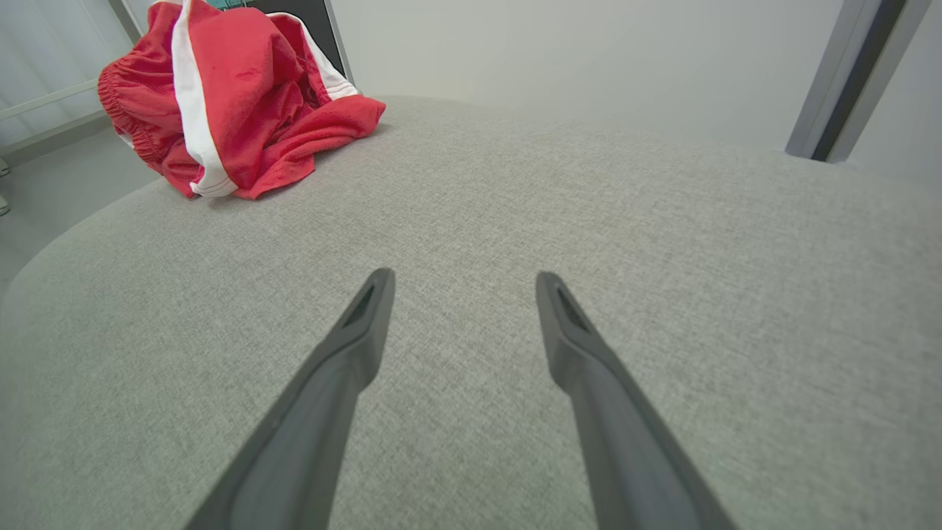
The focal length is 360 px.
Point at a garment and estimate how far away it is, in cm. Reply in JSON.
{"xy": [227, 96], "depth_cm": 26.8}
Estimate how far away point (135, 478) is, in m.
0.137
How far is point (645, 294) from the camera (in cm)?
16.2
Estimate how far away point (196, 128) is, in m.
0.255
